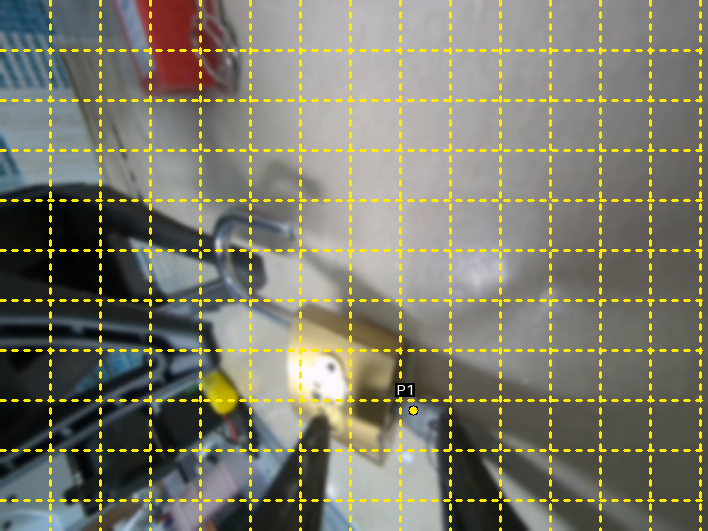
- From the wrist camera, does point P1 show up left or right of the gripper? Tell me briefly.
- Right, as far as I can tell.
